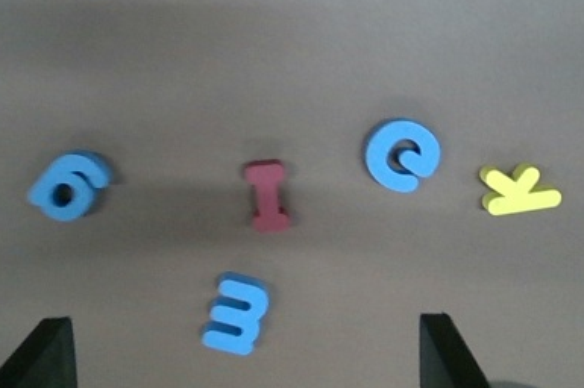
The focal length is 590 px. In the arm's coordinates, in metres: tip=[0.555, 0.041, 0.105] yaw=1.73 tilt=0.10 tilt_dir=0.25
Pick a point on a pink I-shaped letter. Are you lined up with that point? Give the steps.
Pink I-shaped letter: at (264, 173)
Where the gripper would land: (258, 203)
Offset right in the image ≈ 0.003 m
Offset up in the image ≈ 0.014 m
Image right, in the arm's axes = (cos(yaw), sin(yaw)) = (cos(1.73), sin(1.73)) = (-0.159, 0.987)
Image up, in the arm's axes = (-sin(yaw), cos(yaw)) = (-0.987, -0.159)
Move = offset right · image right + offset up · image up = 0.003 · (-0.159, 0.987) + 0.014 · (-0.987, -0.159) = (-0.014, 0.001) m
New position = tip + move = (0.555, 0.041) + (-0.014, 0.001) = (0.541, 0.042) m
Length of the move = √((-0.014)² + 0.001²) = 0.014 m
Lined up (within 0.02 m)? 0.014 < 0.02, so yes
